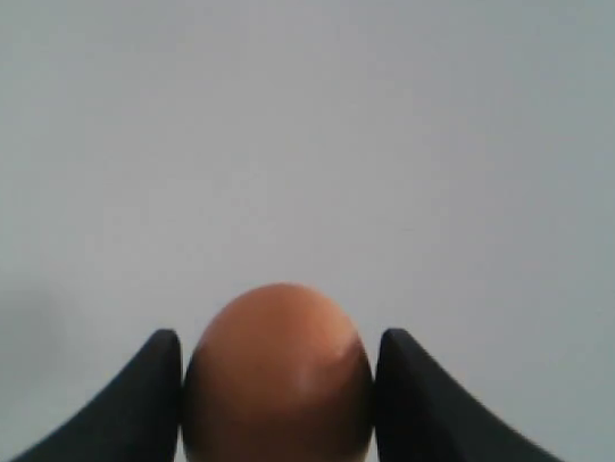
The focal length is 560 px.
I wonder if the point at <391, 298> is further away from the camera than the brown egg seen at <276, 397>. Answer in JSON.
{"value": true}

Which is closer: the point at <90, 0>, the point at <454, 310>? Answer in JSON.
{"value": "point at <90, 0>"}

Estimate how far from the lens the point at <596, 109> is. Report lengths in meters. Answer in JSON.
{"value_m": 0.46}

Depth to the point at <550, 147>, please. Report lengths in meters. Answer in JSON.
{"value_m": 0.45}

